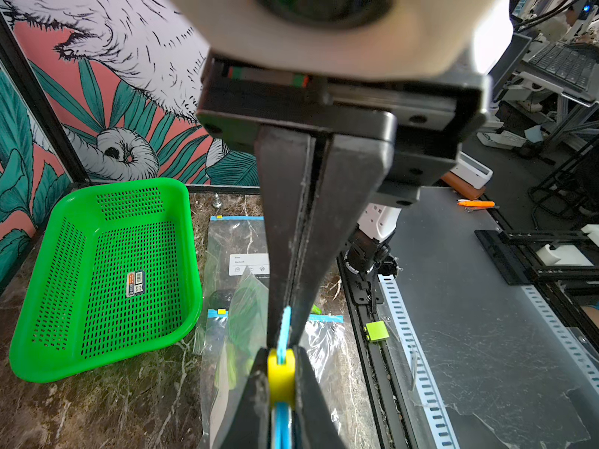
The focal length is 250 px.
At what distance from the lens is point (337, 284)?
23.61 inches

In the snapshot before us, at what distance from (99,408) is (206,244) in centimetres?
33.3

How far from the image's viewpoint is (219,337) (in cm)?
44.2

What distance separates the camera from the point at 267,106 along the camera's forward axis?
0.077m

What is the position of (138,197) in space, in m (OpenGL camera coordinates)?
(-0.392, 0.061, -0.584)

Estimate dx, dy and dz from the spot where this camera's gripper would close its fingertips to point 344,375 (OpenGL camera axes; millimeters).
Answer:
(89, -214, -386)

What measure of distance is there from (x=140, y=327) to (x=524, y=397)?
737 mm

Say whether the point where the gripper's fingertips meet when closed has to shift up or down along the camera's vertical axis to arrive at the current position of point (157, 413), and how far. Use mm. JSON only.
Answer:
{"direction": "down", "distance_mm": 237}

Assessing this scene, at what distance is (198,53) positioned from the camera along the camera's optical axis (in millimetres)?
537

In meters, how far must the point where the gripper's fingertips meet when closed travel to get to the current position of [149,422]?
0.446

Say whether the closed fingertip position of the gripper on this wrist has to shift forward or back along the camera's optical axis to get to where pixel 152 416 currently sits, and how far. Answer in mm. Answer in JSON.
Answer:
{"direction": "forward", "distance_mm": 298}

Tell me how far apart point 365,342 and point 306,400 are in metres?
0.509

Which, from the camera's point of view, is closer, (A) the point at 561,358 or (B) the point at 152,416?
(B) the point at 152,416

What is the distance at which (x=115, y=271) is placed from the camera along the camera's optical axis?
0.524 m

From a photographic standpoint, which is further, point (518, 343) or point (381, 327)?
point (518, 343)

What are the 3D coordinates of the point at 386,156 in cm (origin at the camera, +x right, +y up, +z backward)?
(2.5, 1.8, -7.4)

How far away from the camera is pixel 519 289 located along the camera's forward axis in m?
0.672

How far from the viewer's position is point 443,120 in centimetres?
7.9

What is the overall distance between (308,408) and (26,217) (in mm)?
823

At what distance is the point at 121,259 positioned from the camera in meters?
0.543

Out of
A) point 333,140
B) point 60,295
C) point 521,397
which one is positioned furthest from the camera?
point 521,397

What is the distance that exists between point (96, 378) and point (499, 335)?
0.798 meters

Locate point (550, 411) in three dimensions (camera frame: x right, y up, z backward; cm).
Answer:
(46.0, -32.1, -50.5)

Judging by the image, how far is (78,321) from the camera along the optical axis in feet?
1.484

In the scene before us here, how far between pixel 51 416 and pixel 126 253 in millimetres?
286

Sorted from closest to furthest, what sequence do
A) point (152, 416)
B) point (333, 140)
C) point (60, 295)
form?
1. point (333, 140)
2. point (152, 416)
3. point (60, 295)
